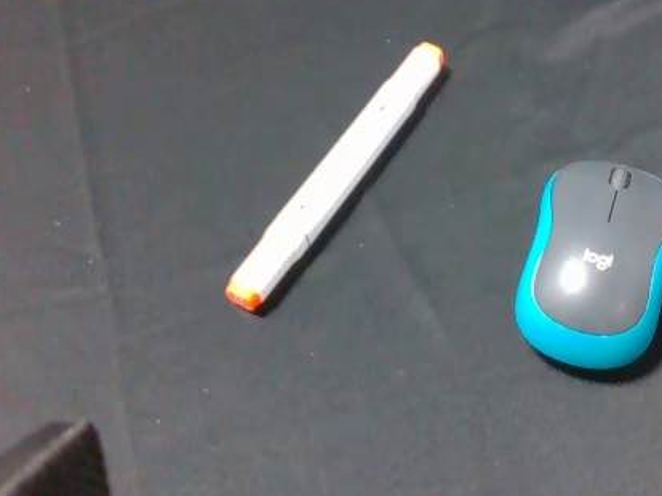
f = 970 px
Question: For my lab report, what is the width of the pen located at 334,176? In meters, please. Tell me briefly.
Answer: From the image, the width of the pen located at 334,176 is estimated at 0.019 m.

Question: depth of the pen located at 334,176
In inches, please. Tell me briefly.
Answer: In camera coordinates, the pen located at 334,176 has a depth of 16.3 in.

